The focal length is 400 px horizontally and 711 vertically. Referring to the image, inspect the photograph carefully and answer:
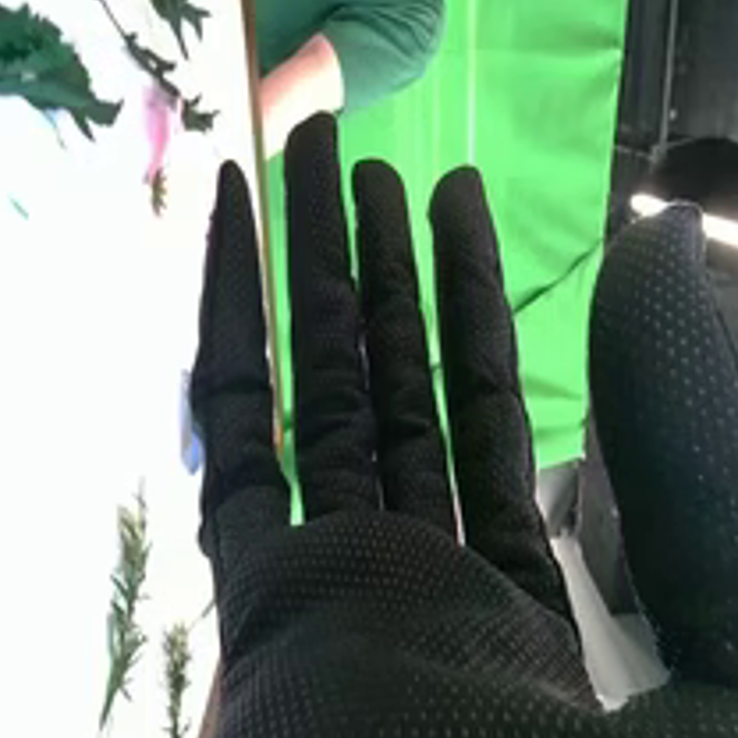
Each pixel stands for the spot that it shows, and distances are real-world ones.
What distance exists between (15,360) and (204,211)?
0.540 ft

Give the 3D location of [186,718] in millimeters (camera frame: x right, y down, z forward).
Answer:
(-107, 116, 236)

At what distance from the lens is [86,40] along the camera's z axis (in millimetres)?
181

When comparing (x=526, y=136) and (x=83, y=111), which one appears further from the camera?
(x=526, y=136)

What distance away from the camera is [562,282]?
1379mm

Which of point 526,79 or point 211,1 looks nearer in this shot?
point 211,1

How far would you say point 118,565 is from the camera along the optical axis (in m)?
0.188

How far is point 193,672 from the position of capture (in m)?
0.249

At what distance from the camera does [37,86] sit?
5.66 inches

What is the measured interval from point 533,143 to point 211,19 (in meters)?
1.220

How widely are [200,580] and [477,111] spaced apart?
4.120 ft

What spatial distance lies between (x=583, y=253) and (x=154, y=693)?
1.462 meters

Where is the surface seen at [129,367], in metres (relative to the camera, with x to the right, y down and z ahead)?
(-0.120, -0.001, 0.201)

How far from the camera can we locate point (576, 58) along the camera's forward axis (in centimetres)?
127.6

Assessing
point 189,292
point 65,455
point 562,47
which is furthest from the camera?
point 562,47

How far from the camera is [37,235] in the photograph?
0.151m

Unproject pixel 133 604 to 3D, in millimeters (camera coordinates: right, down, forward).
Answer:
(-116, 65, 197)

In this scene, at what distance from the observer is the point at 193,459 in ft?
0.863

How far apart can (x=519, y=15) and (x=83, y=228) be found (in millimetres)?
1368

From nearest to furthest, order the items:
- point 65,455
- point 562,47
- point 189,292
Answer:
point 65,455, point 189,292, point 562,47

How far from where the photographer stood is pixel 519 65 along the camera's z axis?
4.176ft

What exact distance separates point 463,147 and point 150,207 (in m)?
1.223
